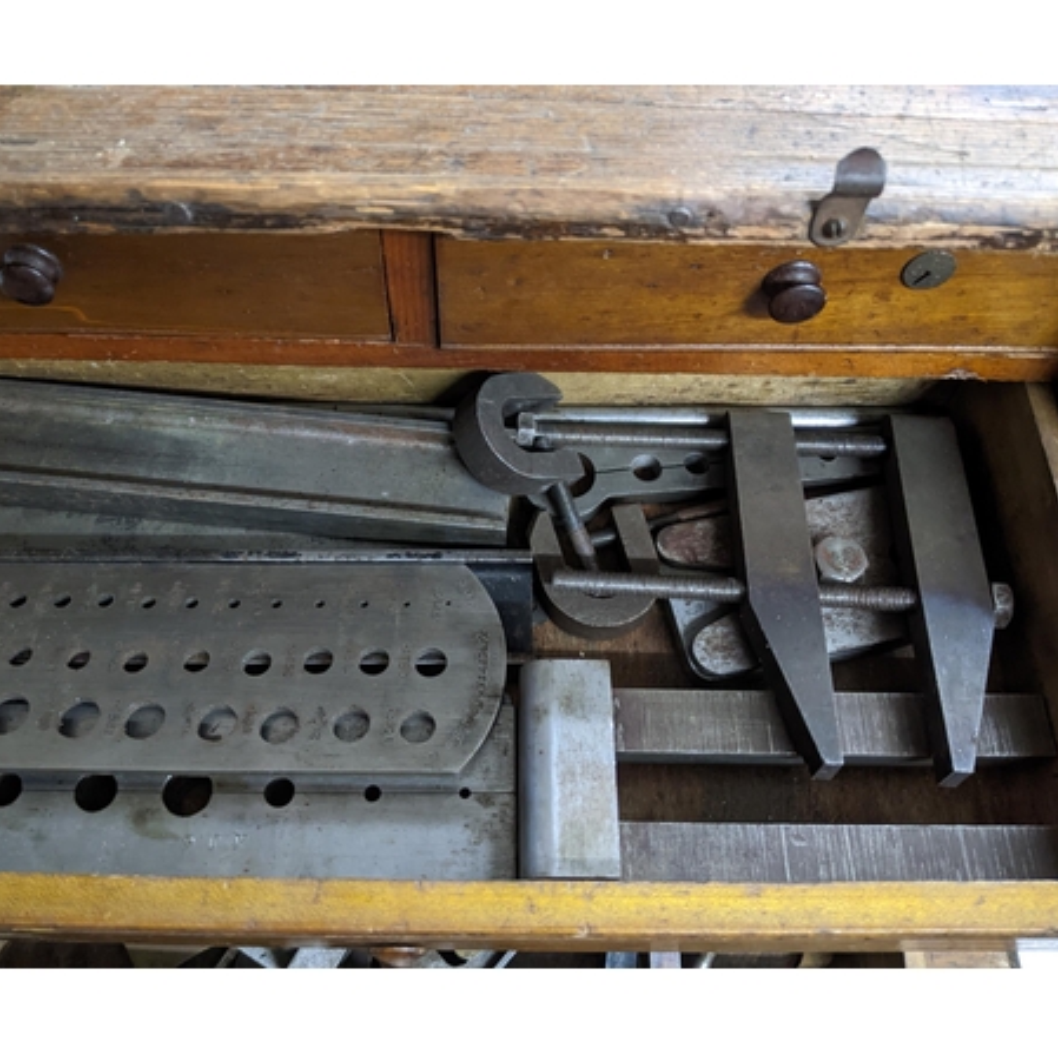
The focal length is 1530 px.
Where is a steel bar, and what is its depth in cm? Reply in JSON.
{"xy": [771, 741], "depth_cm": 51.1}
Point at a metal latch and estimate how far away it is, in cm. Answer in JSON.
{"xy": [849, 196], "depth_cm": 43.6}
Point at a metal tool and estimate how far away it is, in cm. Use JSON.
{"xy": [943, 585], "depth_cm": 52.4}
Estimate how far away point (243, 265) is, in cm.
47.7
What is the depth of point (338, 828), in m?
0.482
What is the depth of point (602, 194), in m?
0.443
